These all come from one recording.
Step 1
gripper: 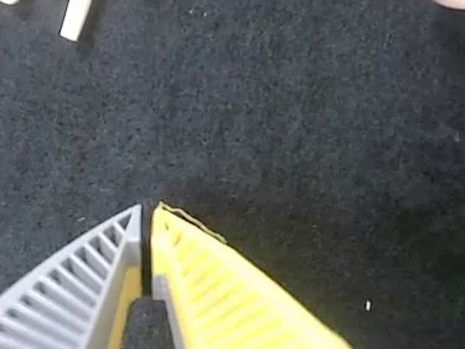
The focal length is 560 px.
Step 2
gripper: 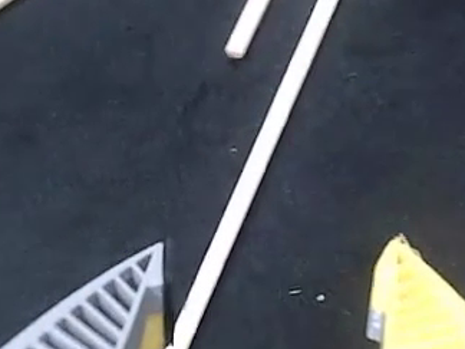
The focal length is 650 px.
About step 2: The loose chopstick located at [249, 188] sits 19.1 centimeters from the camera.
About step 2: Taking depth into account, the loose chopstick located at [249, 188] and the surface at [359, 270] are 3.9 centimeters apart.
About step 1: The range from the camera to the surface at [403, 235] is 13.4 centimeters.
